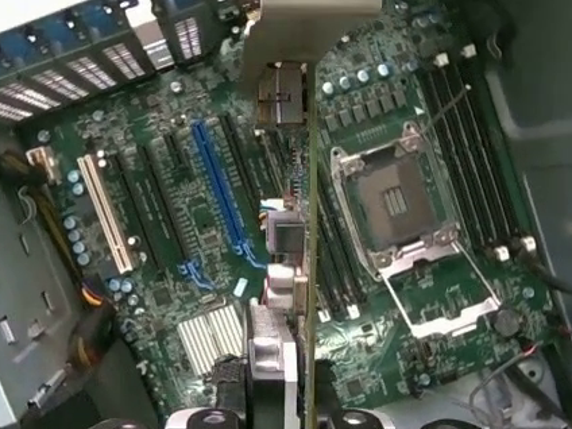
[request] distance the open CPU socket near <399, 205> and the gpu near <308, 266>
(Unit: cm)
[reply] around 26.5 cm
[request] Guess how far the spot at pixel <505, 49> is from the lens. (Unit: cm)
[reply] around 36.6 cm
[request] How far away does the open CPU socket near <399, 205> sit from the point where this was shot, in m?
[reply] around 0.393 m
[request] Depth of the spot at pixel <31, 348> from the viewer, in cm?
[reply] around 27.5 cm
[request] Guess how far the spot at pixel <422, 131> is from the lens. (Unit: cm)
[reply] around 39.0 cm
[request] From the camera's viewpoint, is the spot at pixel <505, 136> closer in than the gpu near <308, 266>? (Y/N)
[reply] N
